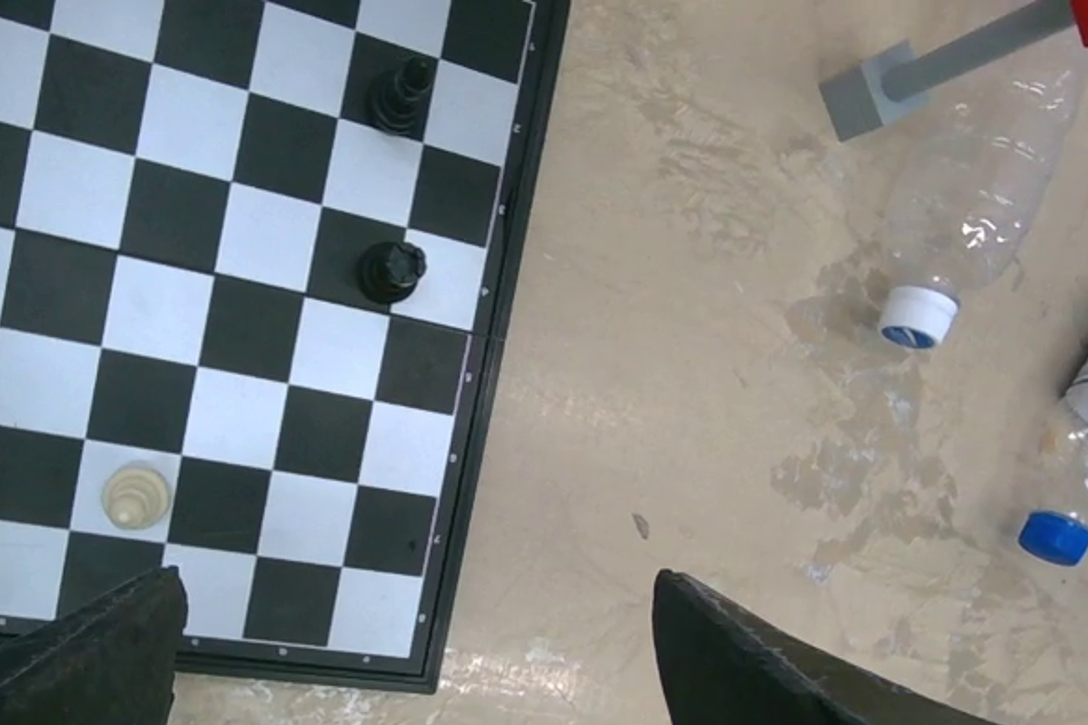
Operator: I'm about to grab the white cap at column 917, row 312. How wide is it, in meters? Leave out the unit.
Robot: 0.030
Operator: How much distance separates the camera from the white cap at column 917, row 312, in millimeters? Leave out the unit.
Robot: 383
